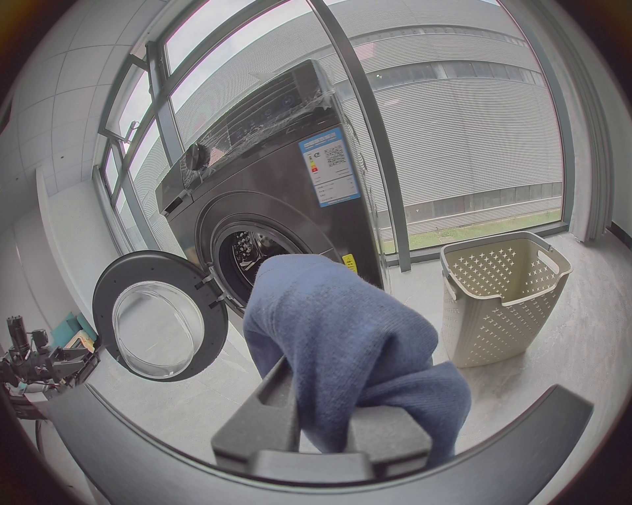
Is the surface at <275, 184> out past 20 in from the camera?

No.

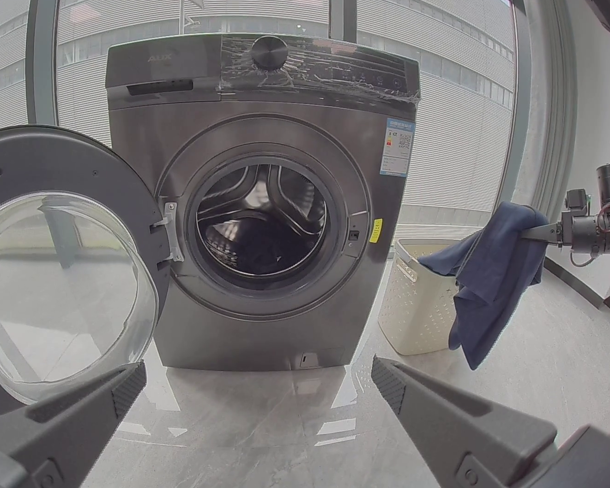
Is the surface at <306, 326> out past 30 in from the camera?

No.

